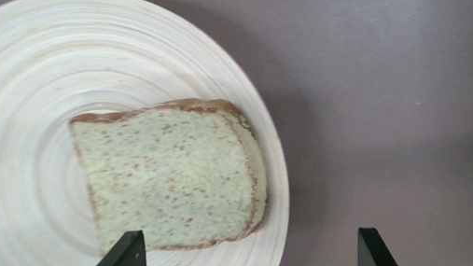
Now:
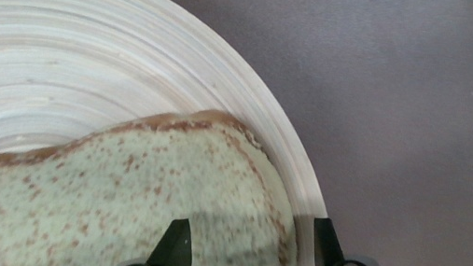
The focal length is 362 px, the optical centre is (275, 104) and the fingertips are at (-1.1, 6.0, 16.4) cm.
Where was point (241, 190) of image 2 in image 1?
[232, 153]
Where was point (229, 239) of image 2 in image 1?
[222, 183]
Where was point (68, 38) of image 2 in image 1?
[134, 45]
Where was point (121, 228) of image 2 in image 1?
[158, 168]
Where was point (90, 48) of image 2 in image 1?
[146, 52]
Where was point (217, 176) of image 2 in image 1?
[218, 143]
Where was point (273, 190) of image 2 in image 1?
[252, 156]
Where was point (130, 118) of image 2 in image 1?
[168, 99]
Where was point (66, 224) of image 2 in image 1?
[125, 162]
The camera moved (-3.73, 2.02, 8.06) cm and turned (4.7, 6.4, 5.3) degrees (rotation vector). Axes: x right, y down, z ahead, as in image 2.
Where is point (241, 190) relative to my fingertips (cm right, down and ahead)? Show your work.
In image 1: (232, 153)
Lens distortion: small
Without the rotation = (232, 153) rotated by (-4.7, -6.4, -5.3) degrees = (196, 191)
Disparity in x = 196 - 241 = -45 px
Pixels from centre = 196 - 275 = -79 px
Depth = (focal length * move right - pixels from centre * move ahead) / disparity = (362 * (-3.73) - (-79) * 8.06) / (-45) = (-1350.26 - (-636.74)) / (-45) = -713.52 / (-45) = 15.9 cm
Right of the camera = (x - centre x) * depth / focal length = (241 - 275) * 15.9 / 362 = -1.5 cm
Down from the camera = (y - centre y) * depth / focal length = (190 - 104) * 15.9 / 362 = 3.8 cm
From the fingertips = (right, down, depth) - fingertips = (-1.5, 3.8, 15.9) - (-1.1, 6.0, 16.4) = (-0.4, -2.2, -0.5) cm
Is that point where the fingertips would close? no
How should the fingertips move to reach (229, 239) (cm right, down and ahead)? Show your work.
In image 1: (222, 183)
Lens distortion: small
Without the rotation = (222, 183) rotated by (-4.7, -6.4, -5.3) degrees = (188, 224)
Disparity in x = 188 - 229 = -41 px
Pixels from centre = 188 - 275 = -87 px
Depth = (focal length * move right - pixels from centre * move ahead) / disparity = (362 * (-3.73) - (-87) * 8.06) / (-41) = (-1350.26 - (-701.22)) / (-41) = -649.04 / (-41) = 15.8 cm
Right of the camera = (x - centre x) * depth / focal length = (229 - 275) * 15.8 / 362 = -2.0 cm
Down from the camera = (y - centre y) * depth / focal length = (239 - 104) * 15.8 / 362 = 5.9 cm
From the fingertips = (right, down, depth) - fingertips = (-2.0, 5.9, 15.8) - (-1.1, 6.0, 16.4) = (-0.9, -0.1, -0.6) cm
Is that point where the fingertips would close? yes
